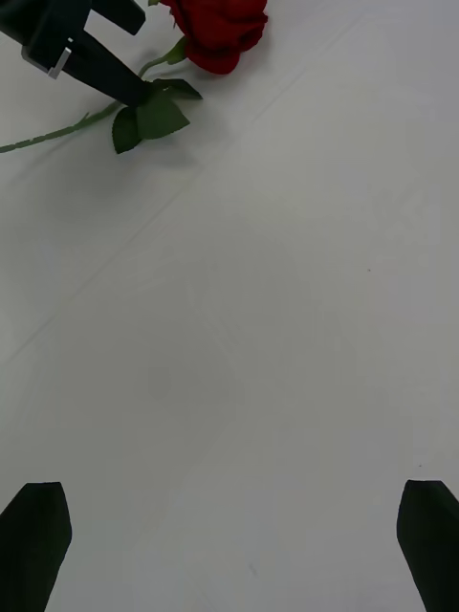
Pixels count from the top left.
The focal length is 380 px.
Do you know how wide the large green leaf at pixel (158, 116) is?

About 1.6 inches

Compute the depth of the large green leaf at pixel (158, 116) in camera coordinates.

About 12.9 inches

which one closer to camera, the thin green stem at pixel (88, 120) or the red rose?

The red rose

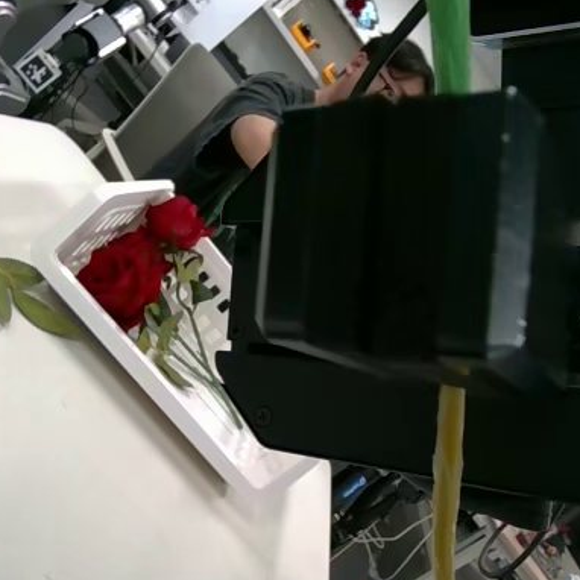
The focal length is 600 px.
Do you know how wide the red rose at pixel (178, 220) is?

About 2.4 inches

Compute the depth of the red rose at pixel (178, 220) in camera coordinates.

About 29.4 inches

